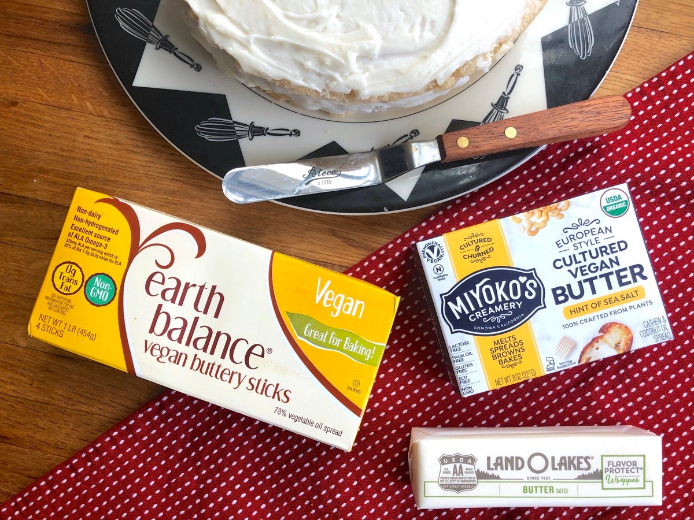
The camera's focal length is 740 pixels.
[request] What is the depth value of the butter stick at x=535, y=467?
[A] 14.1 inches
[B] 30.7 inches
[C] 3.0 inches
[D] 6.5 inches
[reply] [A] 14.1 inches
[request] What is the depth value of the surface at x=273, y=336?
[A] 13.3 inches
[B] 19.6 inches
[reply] [A] 13.3 inches
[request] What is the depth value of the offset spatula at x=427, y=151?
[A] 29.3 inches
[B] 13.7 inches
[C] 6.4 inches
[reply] [B] 13.7 inches
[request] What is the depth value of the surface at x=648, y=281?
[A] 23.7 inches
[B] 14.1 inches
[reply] [B] 14.1 inches
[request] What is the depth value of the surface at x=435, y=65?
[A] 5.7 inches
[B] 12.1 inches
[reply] [B] 12.1 inches
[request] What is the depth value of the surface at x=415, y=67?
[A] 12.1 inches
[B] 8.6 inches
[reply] [A] 12.1 inches
